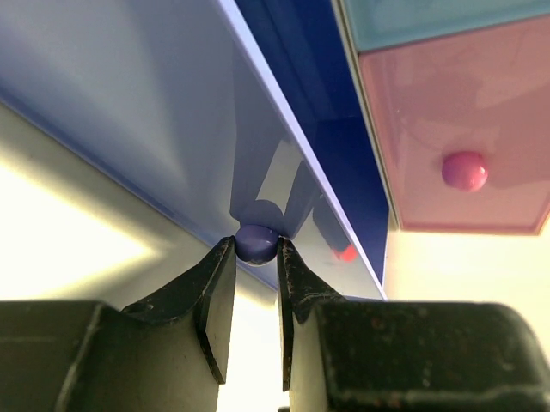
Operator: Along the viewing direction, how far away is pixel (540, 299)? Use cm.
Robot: Around 61.6 cm
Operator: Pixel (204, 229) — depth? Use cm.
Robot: Around 16.1 cm
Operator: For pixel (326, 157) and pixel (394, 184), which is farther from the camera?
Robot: Pixel (326, 157)
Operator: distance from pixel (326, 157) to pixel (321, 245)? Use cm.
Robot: Around 15.9 cm
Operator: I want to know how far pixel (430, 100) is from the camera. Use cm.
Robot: Around 13.0 cm
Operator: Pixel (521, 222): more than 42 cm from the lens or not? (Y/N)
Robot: N
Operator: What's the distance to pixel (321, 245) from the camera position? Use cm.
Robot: Around 14.8 cm
